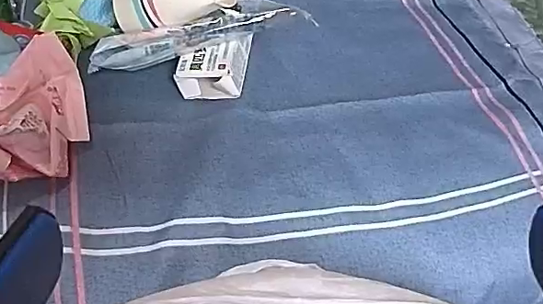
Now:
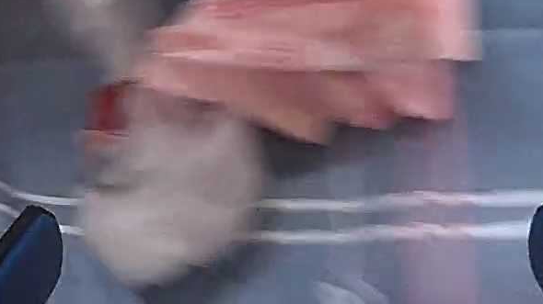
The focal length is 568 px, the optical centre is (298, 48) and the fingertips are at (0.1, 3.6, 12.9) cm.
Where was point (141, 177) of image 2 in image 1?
out of view
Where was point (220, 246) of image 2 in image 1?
out of view
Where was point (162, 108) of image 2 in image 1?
out of view
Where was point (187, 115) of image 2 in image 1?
out of view
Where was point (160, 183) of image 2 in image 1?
out of view
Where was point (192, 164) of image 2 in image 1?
out of view
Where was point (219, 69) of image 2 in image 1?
out of view
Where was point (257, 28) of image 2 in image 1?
out of view
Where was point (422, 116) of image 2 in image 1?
[46, 174]
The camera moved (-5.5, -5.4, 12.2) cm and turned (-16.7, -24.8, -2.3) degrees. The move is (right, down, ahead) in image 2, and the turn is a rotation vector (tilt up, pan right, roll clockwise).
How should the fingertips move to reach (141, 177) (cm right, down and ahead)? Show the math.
In image 1: out of view, so can't triangulate
Estimated depth ≈ 18.5 cm
Right of the camera ≈ -5.3 cm
Down from the camera ≈ 4.4 cm
From the fingertips = (right, down, depth) − fingertips = (-5.3, 4.4, 18.5) − (0.1, 3.6, 12.9) = (-5.4, 0.8, 5.6) cm
Between the fingers? no
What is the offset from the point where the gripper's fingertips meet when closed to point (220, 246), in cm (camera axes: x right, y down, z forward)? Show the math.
In image 1: out of view, so can't triangulate
Estimated depth ≈ 19.6 cm
Right of the camera ≈ -2.8 cm
Down from the camera ≈ 7.2 cm
From the fingertips = (right, down, depth) − fingertips = (-2.8, 7.2, 19.6) − (0.1, 3.6, 12.9) = (-2.9, 3.6, 6.7) cm
Between the fingers? no
